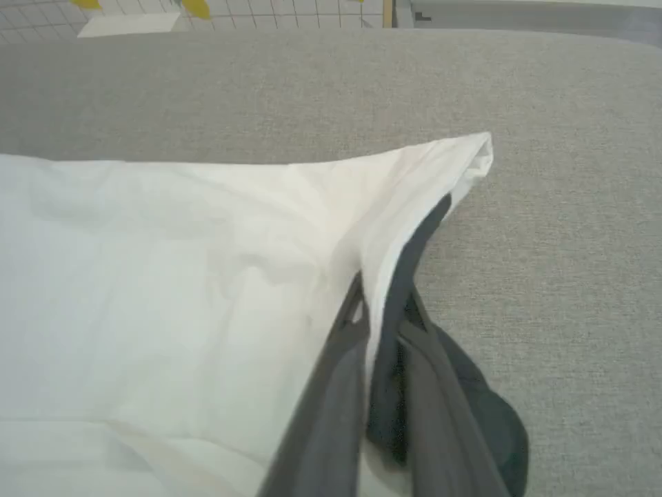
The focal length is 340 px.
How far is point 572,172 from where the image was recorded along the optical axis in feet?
0.647

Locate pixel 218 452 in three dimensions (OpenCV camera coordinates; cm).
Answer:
(-4.8, 8.8, 15.0)

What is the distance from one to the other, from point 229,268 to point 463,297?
126 mm

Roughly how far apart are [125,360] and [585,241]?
251 mm

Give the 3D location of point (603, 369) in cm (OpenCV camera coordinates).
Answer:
(12.4, 5.6, 14.0)

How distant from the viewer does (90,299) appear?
7.68 inches

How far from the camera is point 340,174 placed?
206 mm

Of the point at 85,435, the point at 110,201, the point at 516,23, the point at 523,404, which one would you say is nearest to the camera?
the point at 523,404

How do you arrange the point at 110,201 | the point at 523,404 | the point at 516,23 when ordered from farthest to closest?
the point at 516,23 > the point at 110,201 > the point at 523,404

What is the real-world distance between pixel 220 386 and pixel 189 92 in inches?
8.85

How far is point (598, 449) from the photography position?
0.415 feet

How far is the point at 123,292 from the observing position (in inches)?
7.69

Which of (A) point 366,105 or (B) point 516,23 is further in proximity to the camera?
(B) point 516,23

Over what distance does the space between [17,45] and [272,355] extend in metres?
0.415

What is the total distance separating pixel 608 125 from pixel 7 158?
16.29 inches

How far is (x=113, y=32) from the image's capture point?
30.84 inches

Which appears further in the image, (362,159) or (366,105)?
(366,105)

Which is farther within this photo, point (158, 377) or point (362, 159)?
point (362, 159)

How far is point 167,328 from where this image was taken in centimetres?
18.4

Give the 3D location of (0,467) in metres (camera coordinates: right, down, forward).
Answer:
(-0.149, 0.099, 0.158)

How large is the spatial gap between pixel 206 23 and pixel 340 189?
828 mm

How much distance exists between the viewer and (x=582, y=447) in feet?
0.419

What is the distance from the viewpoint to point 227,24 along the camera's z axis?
79.9 centimetres
